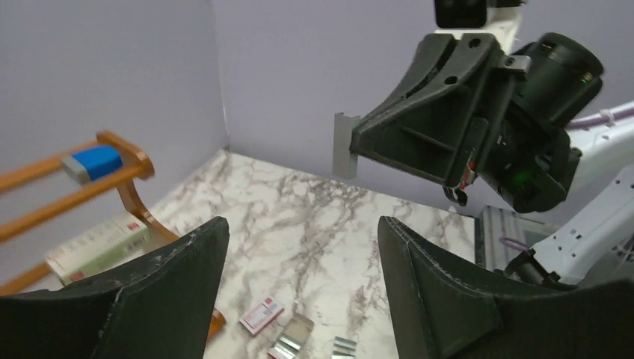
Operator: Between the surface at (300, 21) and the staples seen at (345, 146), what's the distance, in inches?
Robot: about 25.3 inches
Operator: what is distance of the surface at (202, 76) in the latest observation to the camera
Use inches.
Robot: about 31.7 inches
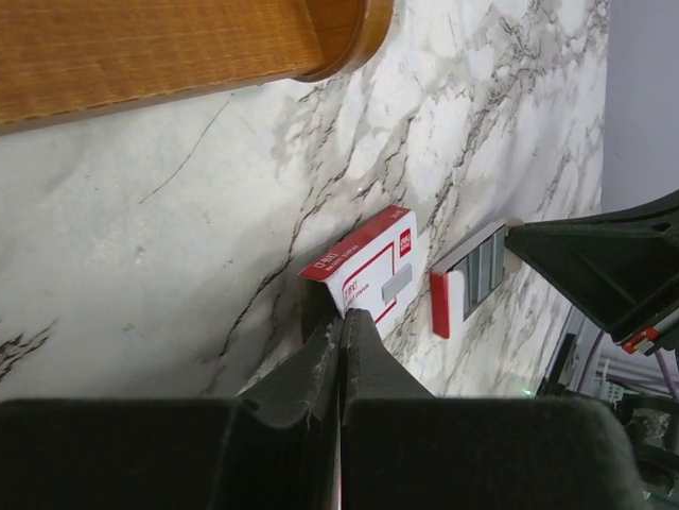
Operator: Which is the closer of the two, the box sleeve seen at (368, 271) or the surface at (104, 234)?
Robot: the surface at (104, 234)
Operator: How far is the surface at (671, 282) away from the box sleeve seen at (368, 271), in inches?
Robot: about 7.0 inches
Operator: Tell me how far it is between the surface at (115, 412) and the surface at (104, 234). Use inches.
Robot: about 3.1 inches
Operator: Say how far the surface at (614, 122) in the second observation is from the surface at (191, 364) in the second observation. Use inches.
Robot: about 23.5 inches
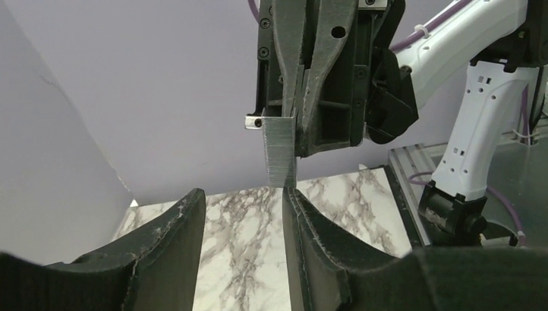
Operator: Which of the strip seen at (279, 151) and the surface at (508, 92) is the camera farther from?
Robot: the surface at (508, 92)
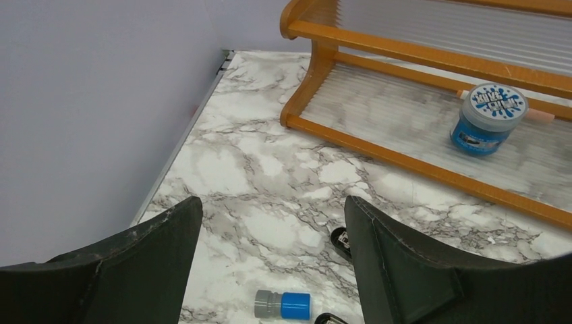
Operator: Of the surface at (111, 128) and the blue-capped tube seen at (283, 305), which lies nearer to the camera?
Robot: the blue-capped tube seen at (283, 305)
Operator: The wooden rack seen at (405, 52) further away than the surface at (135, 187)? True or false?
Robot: false
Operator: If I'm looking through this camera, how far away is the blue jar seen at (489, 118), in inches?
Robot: about 13.3 inches
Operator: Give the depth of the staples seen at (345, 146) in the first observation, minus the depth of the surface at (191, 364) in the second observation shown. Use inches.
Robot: 2.1 inches
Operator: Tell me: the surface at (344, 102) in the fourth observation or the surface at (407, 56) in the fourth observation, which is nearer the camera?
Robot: the surface at (407, 56) in the fourth observation
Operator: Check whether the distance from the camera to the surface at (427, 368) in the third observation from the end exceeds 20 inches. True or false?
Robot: false
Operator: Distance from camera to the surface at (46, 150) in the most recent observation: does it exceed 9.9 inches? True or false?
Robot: true
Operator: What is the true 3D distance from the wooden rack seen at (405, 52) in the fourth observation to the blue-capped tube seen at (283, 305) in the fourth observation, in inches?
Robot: about 11.8 inches
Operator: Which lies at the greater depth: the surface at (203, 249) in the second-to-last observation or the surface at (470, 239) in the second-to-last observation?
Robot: the surface at (203, 249) in the second-to-last observation
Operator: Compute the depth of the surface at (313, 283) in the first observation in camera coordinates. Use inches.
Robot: about 24.3 inches
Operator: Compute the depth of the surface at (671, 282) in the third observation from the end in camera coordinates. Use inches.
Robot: about 8.9 inches
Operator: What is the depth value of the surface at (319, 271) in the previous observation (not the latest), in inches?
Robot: about 3.0 inches
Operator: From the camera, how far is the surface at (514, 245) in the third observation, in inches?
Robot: about 22.5 inches
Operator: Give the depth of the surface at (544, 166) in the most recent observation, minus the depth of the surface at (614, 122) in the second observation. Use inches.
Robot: -6.3 inches
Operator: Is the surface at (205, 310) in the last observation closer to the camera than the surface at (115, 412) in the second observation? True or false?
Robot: false
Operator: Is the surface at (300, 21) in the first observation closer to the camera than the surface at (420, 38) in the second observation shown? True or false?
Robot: false
